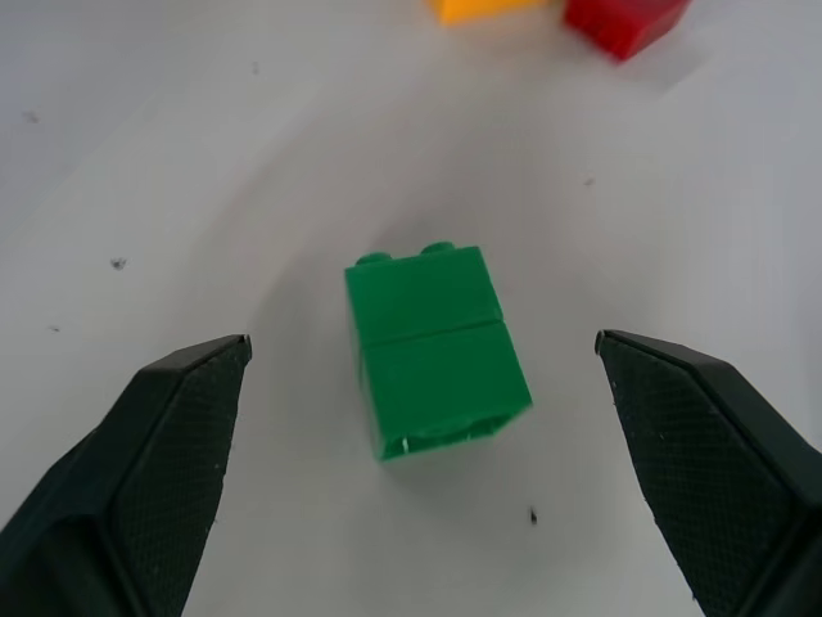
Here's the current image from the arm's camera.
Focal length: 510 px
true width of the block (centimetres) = 3
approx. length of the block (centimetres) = 5
